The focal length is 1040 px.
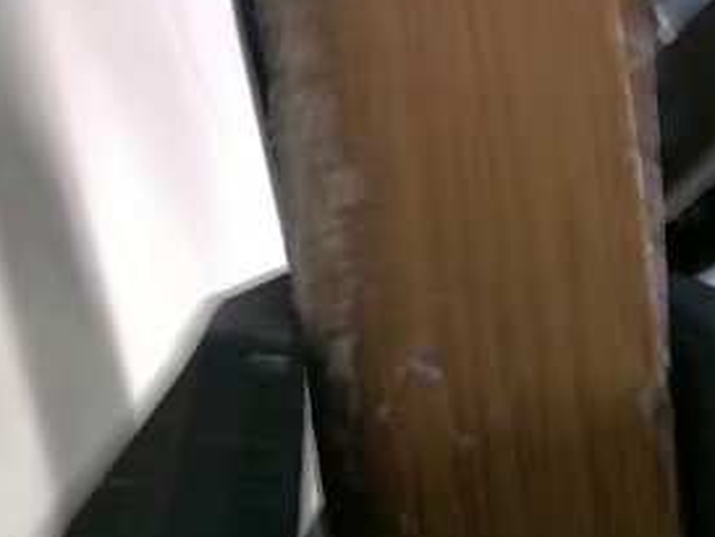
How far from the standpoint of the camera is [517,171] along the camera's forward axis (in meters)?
0.07

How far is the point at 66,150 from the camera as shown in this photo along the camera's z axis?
327 millimetres

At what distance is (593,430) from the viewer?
2.83 inches

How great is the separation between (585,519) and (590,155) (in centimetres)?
2.5

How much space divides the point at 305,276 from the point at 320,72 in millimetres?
15

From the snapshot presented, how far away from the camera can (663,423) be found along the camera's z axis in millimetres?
72

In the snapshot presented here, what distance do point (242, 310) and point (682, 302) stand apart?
0.118ft

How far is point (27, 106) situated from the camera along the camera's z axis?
0.31 m

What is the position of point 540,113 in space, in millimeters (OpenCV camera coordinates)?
(13, -11, 73)

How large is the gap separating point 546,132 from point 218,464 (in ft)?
0.10

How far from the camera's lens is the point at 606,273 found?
0.07 m

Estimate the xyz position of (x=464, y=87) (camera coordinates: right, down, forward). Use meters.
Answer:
(0.008, -0.013, 0.073)

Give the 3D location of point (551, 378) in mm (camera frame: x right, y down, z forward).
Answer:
(13, 8, 72)

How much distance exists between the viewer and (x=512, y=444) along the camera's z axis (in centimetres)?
7.3

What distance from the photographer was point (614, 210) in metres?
0.07

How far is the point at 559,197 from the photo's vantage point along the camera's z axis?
2.85 inches
